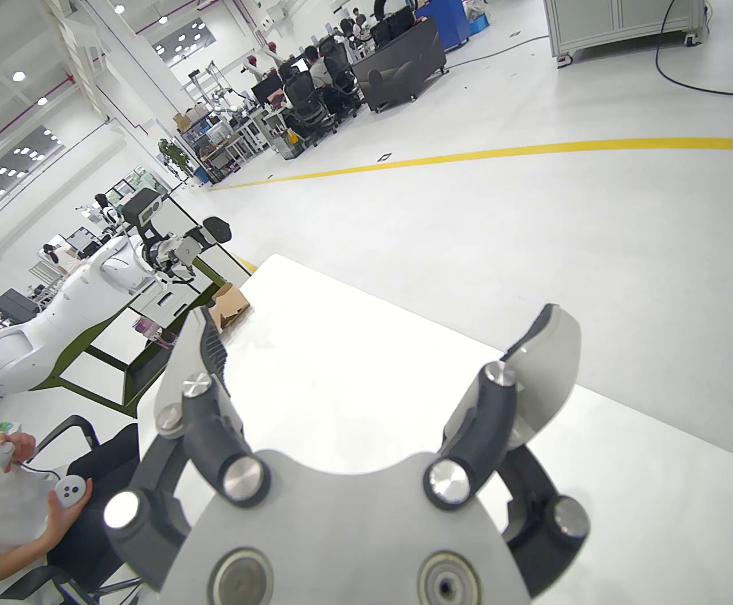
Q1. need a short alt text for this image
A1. A robot gripper over an empty white table in a bright lab with desks and another robot arm in the background.

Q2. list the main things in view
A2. gripper, white table, robot arm, office chairs, desks, yellow floor line

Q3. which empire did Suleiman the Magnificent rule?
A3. Suleiman the Magnificent ruled the Ottoman Empire.

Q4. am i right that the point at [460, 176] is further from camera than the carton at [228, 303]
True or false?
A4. True.

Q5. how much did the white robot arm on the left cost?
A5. Can't tell the arm's price from a photo.

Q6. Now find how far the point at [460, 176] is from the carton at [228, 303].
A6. 5.6 feet.

